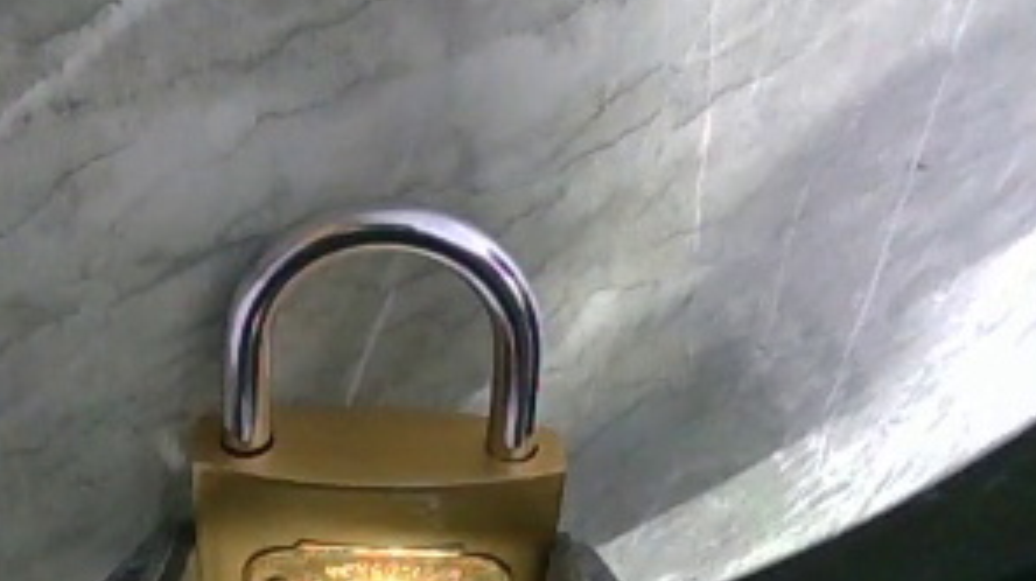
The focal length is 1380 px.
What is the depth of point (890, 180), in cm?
18.9
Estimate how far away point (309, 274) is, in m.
0.134
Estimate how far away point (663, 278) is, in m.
0.171
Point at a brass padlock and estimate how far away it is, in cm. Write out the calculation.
Pixel: (369, 540)
Opposite edges: (194, 456), (565, 456)
Apparent span = 565 - 194 = 371 px
Actual span ≈ 3.7 cm
Depth = focal length · actual span / apparent span = 1380 · 3.7 / 371 = 13.8 cm
